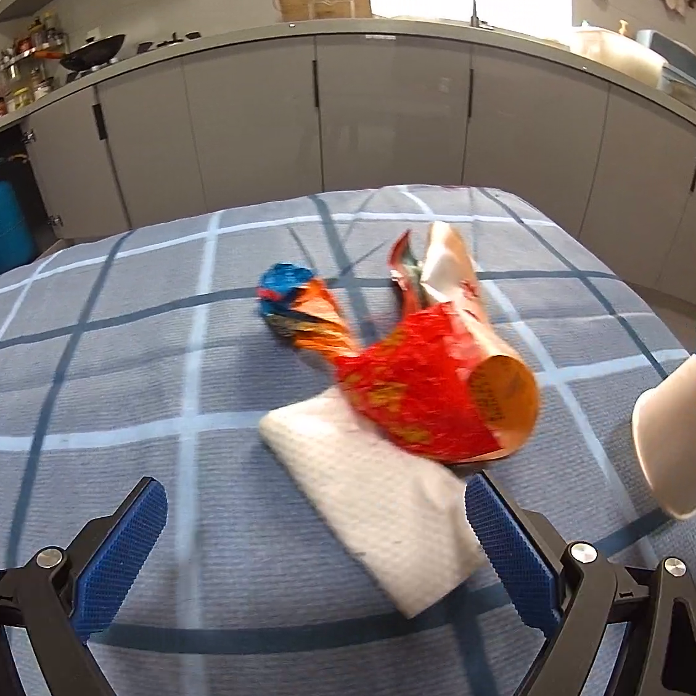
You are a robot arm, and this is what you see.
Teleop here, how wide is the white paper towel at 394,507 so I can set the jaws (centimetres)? around 4.5 cm
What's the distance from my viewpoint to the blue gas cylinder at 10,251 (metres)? around 1.231 m
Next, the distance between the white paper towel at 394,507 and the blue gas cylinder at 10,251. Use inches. around 72.7 in
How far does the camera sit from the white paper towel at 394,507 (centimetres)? around 13.7 cm
